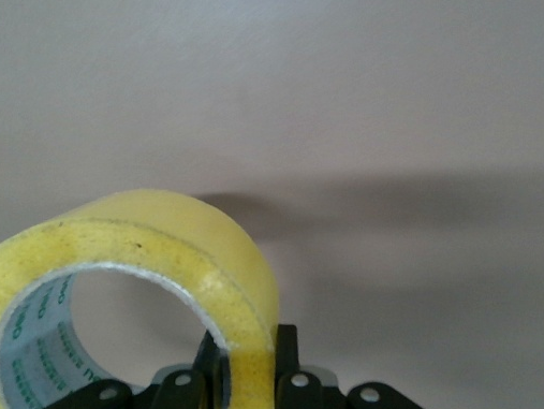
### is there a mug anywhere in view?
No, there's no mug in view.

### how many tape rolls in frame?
Just one.

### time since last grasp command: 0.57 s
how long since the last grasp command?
0.57 s

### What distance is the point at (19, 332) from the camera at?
about 0.147 m

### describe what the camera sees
A roll of yellow tape is held between black gripper fingers in front of a plain grey surface with a soft shadow on it.

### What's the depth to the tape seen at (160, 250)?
about 0.128 m

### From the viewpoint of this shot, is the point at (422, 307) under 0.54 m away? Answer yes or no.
yes

